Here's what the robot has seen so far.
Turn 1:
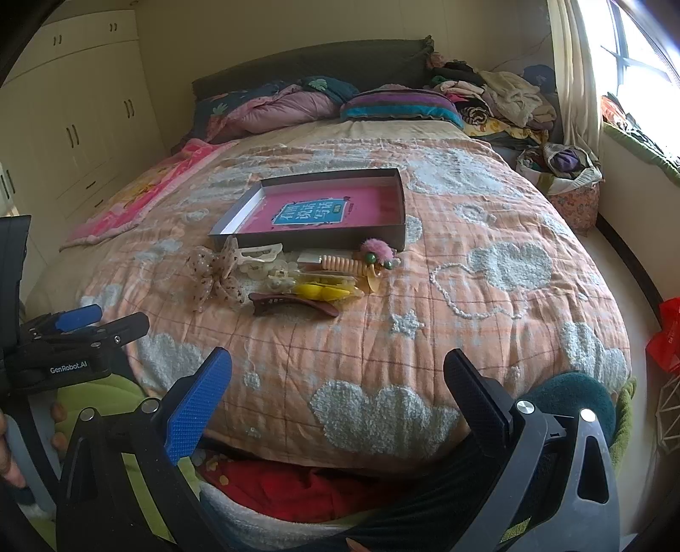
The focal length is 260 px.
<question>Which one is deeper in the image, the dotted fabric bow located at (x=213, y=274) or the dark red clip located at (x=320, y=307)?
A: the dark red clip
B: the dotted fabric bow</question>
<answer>B</answer>
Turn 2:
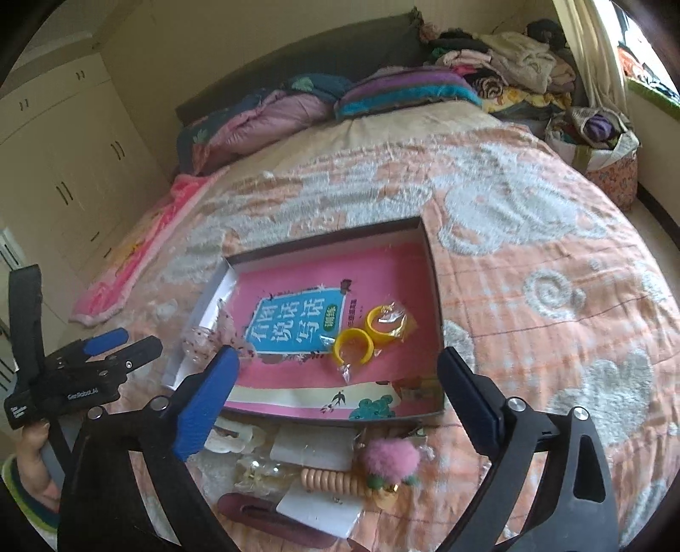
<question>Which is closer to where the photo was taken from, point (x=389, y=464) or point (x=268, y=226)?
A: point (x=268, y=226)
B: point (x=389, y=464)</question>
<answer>B</answer>
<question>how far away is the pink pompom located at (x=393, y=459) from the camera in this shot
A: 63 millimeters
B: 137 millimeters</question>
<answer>B</answer>
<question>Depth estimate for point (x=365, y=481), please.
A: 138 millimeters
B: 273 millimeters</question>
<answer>A</answer>
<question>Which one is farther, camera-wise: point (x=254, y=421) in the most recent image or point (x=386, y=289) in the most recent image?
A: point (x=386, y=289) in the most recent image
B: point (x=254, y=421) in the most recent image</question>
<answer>A</answer>
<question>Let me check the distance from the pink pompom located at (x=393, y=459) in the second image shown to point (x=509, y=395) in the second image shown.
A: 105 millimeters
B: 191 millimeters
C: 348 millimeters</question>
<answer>A</answer>
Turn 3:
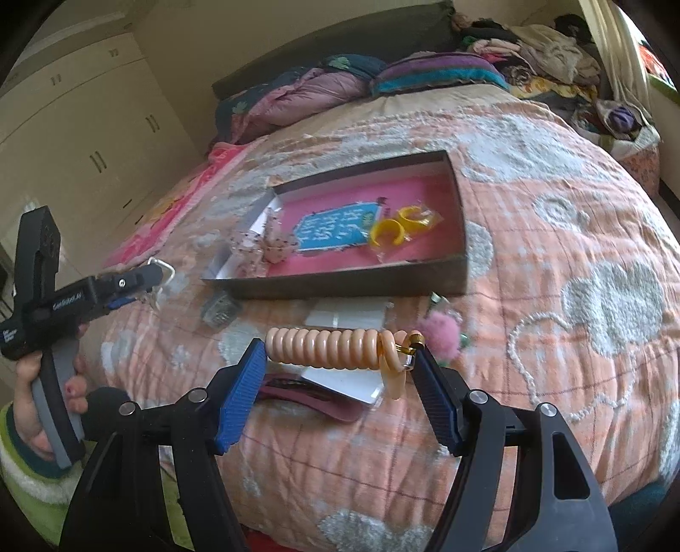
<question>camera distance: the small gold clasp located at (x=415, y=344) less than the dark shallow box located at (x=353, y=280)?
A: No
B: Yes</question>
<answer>B</answer>
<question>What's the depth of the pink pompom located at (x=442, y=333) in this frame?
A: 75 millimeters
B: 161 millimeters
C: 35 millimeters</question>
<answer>B</answer>
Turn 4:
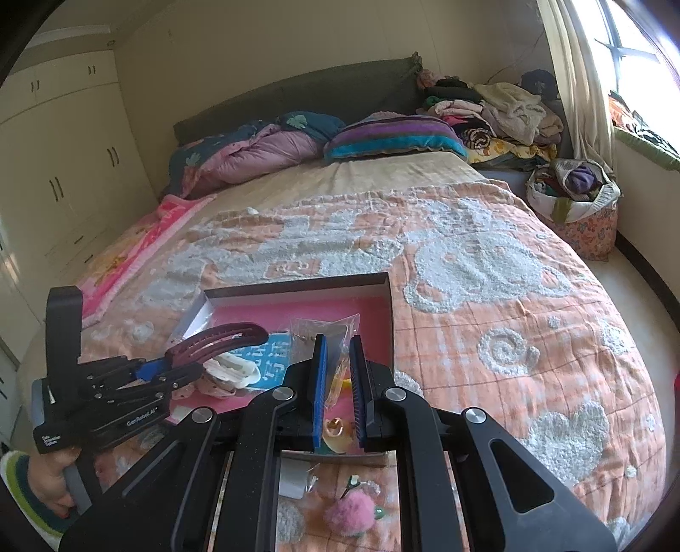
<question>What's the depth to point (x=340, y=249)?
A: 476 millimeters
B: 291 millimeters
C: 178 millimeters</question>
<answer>A</answer>
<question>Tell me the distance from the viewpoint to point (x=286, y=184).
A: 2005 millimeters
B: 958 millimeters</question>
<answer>B</answer>
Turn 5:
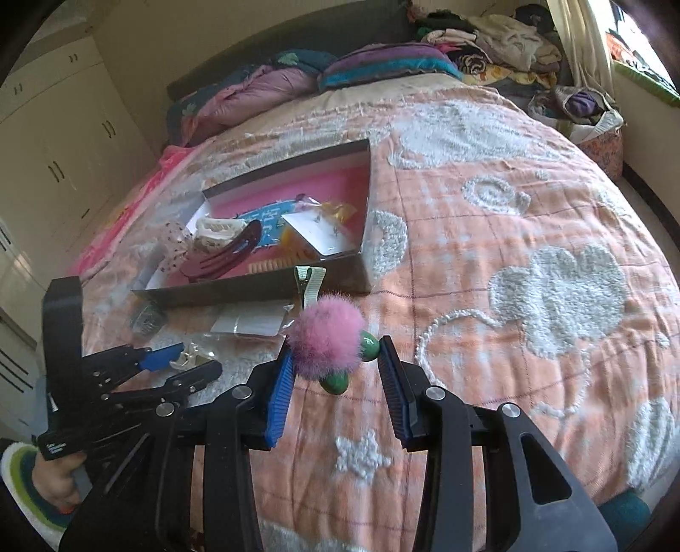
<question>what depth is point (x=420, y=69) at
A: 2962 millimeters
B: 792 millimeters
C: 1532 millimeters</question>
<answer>B</answer>
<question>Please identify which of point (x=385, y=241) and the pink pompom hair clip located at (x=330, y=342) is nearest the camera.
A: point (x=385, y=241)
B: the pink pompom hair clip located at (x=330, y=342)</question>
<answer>B</answer>
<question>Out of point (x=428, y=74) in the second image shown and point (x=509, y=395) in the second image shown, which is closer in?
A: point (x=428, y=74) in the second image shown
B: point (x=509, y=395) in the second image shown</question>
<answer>B</answer>
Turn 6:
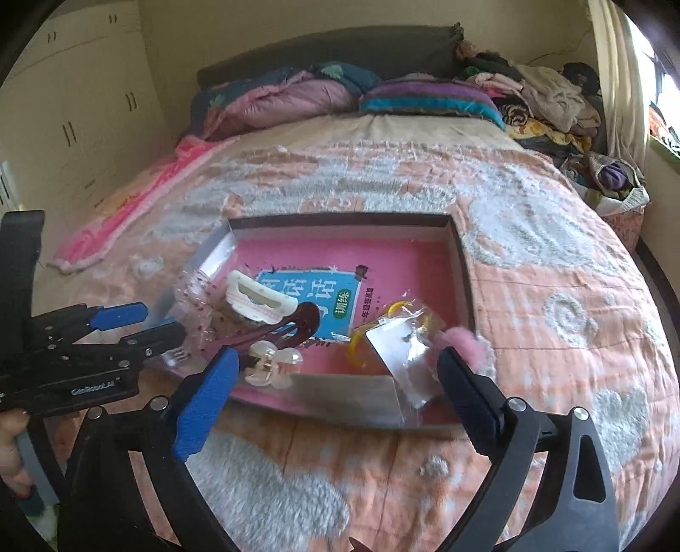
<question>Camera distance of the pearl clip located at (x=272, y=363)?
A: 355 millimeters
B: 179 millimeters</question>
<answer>B</answer>
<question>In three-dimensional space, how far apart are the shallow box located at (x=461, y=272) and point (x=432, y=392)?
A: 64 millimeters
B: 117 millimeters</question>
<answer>B</answer>
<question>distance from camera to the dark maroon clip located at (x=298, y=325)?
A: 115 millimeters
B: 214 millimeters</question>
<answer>B</answer>
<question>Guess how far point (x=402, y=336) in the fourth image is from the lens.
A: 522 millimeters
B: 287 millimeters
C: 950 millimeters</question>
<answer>B</answer>
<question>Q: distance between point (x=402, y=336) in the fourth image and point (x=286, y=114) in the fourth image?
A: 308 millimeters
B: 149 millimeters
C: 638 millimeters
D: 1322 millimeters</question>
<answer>D</answer>
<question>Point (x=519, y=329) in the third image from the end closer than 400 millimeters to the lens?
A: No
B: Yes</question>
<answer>B</answer>
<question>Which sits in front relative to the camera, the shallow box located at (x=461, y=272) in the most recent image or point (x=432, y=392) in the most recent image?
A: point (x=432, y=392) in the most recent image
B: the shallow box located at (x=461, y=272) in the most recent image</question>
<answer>A</answer>
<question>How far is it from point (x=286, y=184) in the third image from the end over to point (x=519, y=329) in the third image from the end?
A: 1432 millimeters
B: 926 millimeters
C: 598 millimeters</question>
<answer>B</answer>
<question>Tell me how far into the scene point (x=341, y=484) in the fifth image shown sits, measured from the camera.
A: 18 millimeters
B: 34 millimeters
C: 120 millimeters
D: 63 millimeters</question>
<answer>C</answer>
